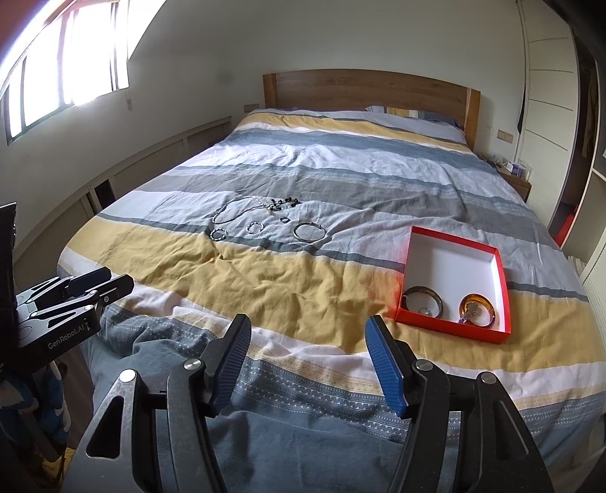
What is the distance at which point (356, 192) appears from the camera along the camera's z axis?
635 mm

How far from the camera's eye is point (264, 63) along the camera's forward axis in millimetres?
1532

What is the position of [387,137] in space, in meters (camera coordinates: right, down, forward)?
(0.472, -0.722, 1.207)

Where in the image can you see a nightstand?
(511, 178)

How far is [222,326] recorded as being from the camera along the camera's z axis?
1.005 ft

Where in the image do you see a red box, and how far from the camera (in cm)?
(502, 273), 32.9 cm

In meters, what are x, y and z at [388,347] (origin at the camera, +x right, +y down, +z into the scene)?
(0.034, 0.037, 0.089)

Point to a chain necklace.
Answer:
(227, 213)

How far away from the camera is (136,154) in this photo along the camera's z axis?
116.9 centimetres

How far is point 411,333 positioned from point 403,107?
6.049 ft

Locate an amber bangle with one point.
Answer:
(476, 308)

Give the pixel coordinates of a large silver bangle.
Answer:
(309, 231)

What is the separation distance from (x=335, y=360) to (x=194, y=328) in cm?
20.0

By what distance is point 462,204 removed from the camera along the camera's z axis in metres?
0.572

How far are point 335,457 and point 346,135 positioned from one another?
140.9cm

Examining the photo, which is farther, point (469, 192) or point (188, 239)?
point (469, 192)

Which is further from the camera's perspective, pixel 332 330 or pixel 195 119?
pixel 195 119

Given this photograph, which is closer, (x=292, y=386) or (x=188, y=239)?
(x=292, y=386)

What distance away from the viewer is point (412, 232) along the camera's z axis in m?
0.442

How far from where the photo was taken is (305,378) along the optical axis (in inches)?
10.10

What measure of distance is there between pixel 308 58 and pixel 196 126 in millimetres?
1135

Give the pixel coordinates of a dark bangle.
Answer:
(421, 299)

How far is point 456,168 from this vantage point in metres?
0.839
